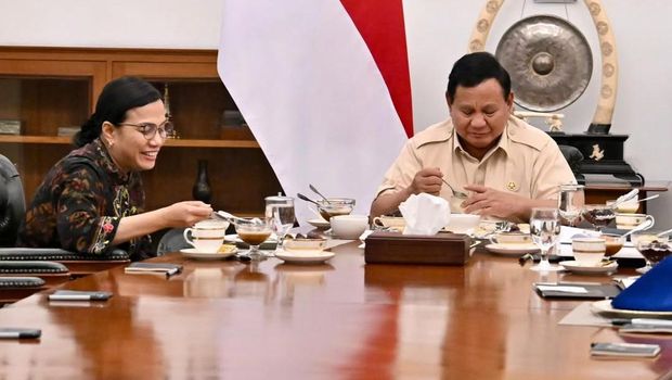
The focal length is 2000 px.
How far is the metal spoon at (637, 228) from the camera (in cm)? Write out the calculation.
Opposite edges: (622, 237), (653, 217)
Actual size parallel to the image plane: about 9.8 cm
Apparent size = sqrt((653 - 622)^2 + (237 - 217)^2) = 37 px
Depth = focal length * actual size / apparent size = 2000 * 9.8 / 37 = 529.7 cm
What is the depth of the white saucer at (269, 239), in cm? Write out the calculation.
Opposite edges: (224, 239), (276, 238)
Actual size parallel to the image plane: about 13.8 cm
Apparent size = sqrt((276 - 224)^2 + (239 - 238)^2) = 52 px
Depth = focal length * actual size / apparent size = 2000 * 13.8 / 52 = 530.8 cm
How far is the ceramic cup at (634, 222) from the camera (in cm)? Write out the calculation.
Opposite edges: (615, 218), (653, 219)
Actual size parallel to the image plane: about 11.0 cm
Apparent size = sqrt((653 - 615)^2 + (219 - 218)^2) = 38 px
Depth = focal length * actual size / apparent size = 2000 * 11.0 / 38 = 578.9 cm
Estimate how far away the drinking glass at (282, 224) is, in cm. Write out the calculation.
Opposite edges: (270, 196), (277, 248)
Actual size parallel to the image plane: about 12.9 cm
Apparent size = sqrt((277 - 270)^2 + (248 - 196)^2) = 52 px
Depth = focal length * actual size / apparent size = 2000 * 12.9 / 52 = 496.2 cm
